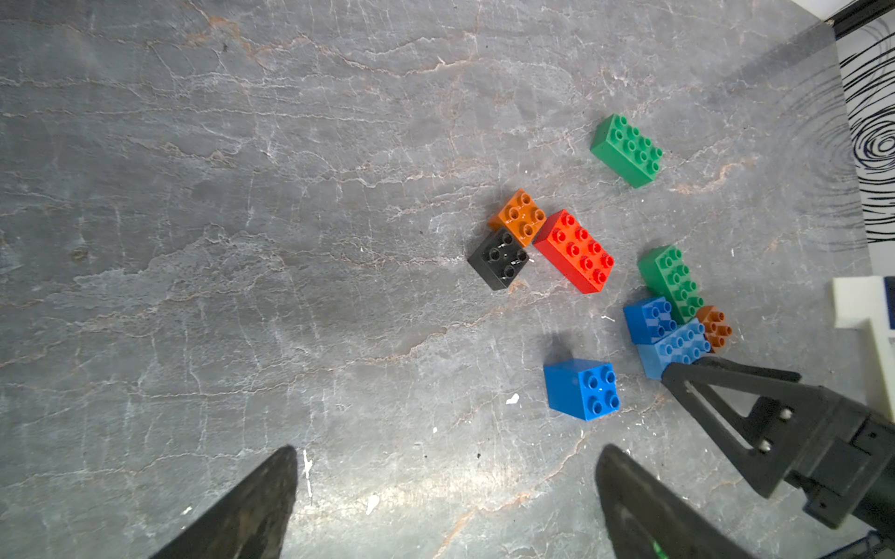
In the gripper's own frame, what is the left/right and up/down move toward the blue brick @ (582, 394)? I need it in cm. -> right: 9.6 centimeters; down: 7.5 centimeters
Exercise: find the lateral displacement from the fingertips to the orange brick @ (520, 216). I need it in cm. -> right: 5.8 centimeters
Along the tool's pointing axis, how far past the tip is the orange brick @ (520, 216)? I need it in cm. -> around 17.1 centimeters
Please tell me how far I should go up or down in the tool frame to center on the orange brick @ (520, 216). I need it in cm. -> up: 2.3 centimeters
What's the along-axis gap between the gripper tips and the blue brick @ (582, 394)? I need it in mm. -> around 98 millimeters
